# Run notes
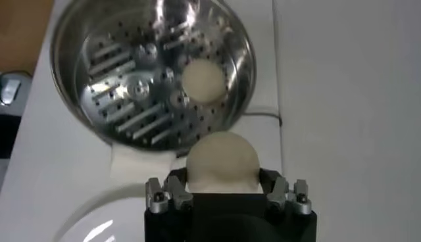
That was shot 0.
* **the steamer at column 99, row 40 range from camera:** 38 cm
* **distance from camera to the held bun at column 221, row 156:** 23 cm
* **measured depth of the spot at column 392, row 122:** 30 cm
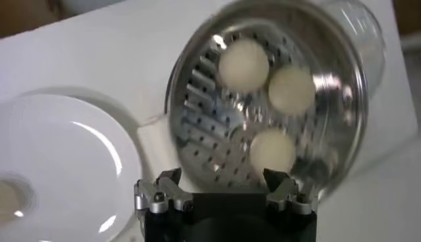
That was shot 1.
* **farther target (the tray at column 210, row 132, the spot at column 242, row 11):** The tray at column 210, row 132
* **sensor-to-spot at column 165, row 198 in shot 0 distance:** 15 cm
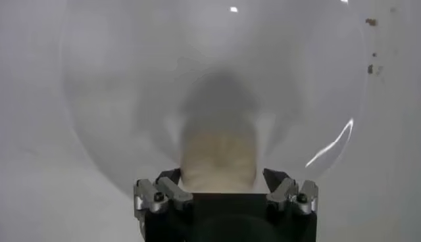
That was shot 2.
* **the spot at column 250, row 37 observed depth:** 24 cm
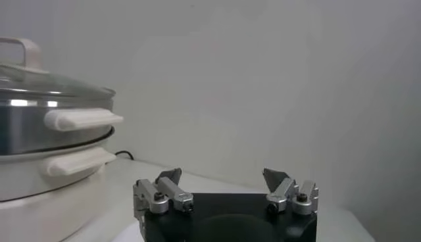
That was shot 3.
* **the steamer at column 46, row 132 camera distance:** 25 cm
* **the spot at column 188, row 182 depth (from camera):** 56 cm
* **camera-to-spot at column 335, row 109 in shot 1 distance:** 36 cm
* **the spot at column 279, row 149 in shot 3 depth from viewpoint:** 56 cm
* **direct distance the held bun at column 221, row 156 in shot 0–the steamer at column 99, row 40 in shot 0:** 31 cm
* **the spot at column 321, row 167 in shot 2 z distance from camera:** 26 cm
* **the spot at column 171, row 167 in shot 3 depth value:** 64 cm
